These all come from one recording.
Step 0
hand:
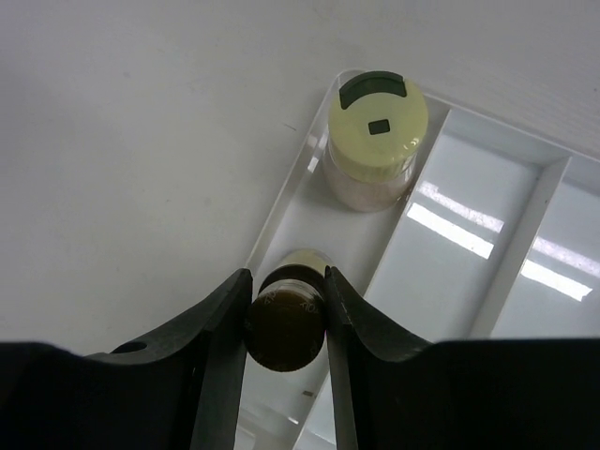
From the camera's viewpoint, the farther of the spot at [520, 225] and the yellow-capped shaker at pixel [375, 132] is the spot at [520, 225].
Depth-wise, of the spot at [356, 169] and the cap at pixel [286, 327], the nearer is the cap at pixel [286, 327].
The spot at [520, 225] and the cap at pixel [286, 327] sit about 21.1 centimetres from each other.
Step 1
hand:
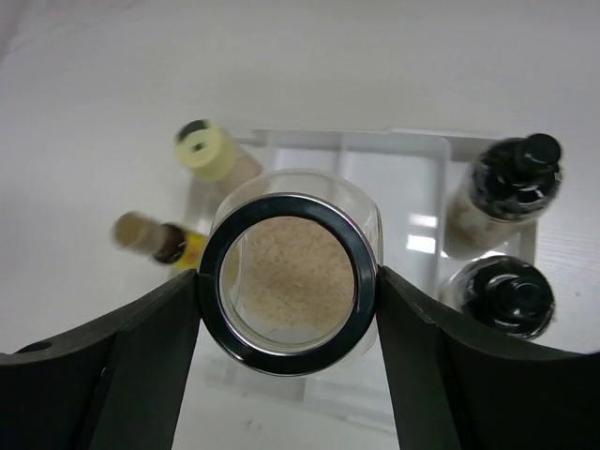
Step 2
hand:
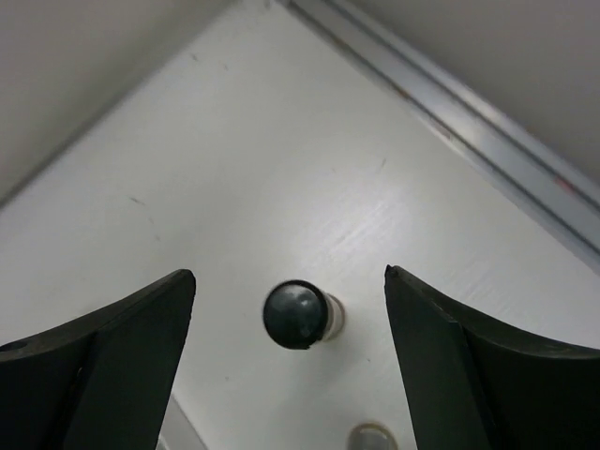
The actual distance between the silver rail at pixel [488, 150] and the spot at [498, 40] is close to 9.1 centimetres.
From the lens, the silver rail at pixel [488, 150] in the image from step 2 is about 32.1 centimetres away.
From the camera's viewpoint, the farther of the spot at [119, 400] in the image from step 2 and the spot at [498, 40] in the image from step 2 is the spot at [498, 40] in the image from step 2.
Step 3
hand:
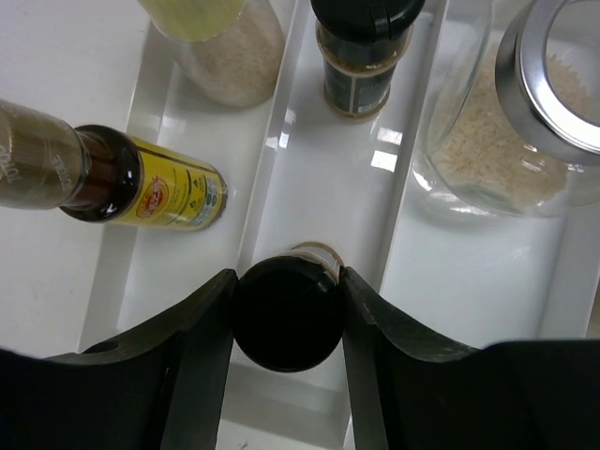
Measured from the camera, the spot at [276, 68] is 21.5 centimetres away.
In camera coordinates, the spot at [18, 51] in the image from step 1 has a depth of 56.3 centimetres.
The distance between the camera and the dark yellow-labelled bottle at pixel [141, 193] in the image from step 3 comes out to 14.0 centimetres.
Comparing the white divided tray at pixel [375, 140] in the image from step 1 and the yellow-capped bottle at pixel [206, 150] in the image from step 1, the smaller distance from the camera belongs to the yellow-capped bottle.
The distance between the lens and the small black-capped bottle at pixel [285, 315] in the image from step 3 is 12.5 centimetres.
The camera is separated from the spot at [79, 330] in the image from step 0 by 29.3 centimetres.
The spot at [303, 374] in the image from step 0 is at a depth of 26.9 centimetres.
